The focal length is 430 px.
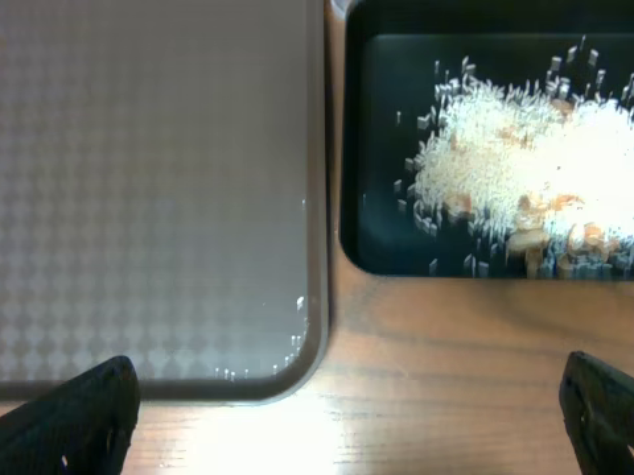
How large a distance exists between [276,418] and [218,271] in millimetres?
105

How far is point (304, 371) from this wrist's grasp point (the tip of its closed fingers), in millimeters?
188

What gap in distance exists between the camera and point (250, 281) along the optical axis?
294 millimetres

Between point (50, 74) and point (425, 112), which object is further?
point (50, 74)

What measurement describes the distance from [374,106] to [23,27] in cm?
27.9

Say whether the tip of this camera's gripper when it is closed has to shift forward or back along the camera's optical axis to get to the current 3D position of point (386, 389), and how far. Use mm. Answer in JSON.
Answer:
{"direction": "forward", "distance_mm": 183}

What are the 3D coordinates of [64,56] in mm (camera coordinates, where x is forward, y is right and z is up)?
(334, -192, 138)

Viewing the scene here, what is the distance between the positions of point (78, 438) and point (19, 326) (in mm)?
281

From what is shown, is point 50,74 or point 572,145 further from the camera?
point 50,74

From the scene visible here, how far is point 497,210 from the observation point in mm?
280

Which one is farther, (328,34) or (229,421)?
(328,34)

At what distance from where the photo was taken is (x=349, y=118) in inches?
11.61

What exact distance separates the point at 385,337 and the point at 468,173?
12.3 centimetres

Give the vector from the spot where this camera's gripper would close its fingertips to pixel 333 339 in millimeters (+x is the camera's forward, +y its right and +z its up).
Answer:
(191, 6, -34)

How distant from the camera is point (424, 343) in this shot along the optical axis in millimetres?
279

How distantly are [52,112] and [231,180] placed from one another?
14.9 centimetres

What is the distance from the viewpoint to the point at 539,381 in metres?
0.267

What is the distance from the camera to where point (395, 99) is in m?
0.300

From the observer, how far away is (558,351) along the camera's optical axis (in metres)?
0.268

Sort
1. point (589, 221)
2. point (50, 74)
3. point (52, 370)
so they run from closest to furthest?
1. point (589, 221)
2. point (52, 370)
3. point (50, 74)

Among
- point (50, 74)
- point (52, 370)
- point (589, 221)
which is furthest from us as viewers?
point (50, 74)

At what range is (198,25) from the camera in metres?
0.325

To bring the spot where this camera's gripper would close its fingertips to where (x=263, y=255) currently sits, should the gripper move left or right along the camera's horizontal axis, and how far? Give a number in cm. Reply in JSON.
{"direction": "left", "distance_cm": 4.1}

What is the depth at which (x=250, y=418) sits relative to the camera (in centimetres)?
28.4

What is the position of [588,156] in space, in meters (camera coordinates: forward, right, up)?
(0.277, 0.183, 0.055)

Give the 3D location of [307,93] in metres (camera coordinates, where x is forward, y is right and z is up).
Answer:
(0.308, -0.007, 0.104)

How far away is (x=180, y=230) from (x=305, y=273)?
0.094 m
